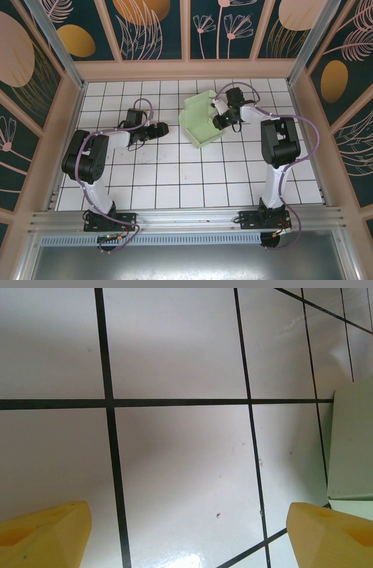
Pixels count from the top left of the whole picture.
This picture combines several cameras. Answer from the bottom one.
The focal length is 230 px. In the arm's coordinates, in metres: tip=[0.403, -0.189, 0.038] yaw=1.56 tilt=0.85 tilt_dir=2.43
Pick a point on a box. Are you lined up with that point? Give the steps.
Box: pixel (352, 446)
Spot straight below the gripper: (155, 503)
Error right in the picture: about 0.173 m
Error up in the picture: about 0.034 m
Picture right, in the arm's axes = (cos(yaw), sin(yaw)) = (cos(1.56), sin(1.56)) = (0.011, 1.000)
Picture up, in the arm's axes = (-sin(yaw), cos(yaw)) = (-1.000, 0.011)
Move = error right * picture right + error up * picture up = 0.173 * (0.011, 1.000) + 0.034 * (-1.000, 0.011) = (-0.032, 0.173) m
Target = tip + move = (0.403, -0.189) + (-0.032, 0.173) = (0.371, -0.016) m
Length of the move = sqrt((-0.032)^2 + 0.173^2) = 0.176 m
Lined up (within 0.02 m)? 0.176 >= 0.02, so no
